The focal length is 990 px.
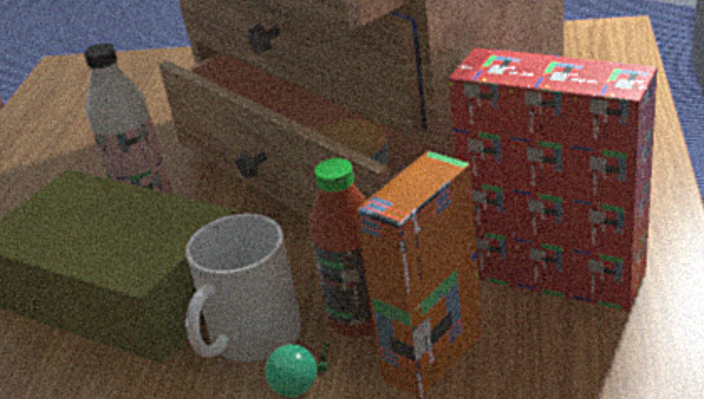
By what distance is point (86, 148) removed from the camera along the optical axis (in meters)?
1.215

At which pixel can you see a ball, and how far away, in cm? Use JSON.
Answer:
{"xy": [290, 371], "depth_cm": 79.2}

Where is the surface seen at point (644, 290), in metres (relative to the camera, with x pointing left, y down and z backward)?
(-0.259, 0.081, -0.868)

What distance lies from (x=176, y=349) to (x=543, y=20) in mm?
447

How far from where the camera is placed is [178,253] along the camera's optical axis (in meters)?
0.874

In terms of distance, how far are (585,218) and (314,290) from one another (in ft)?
0.871

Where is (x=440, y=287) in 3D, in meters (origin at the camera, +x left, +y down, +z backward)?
(-0.069, 0.069, -0.769)

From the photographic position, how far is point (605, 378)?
0.788 m

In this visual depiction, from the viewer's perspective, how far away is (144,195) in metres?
0.962

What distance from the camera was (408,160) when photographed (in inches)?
42.03

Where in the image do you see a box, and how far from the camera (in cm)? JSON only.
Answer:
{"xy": [98, 262], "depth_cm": 88.0}

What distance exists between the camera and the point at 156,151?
1.030 meters

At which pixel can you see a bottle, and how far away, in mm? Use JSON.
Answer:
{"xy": [123, 123], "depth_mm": 987}

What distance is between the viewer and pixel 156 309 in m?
0.849

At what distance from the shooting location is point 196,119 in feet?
3.602
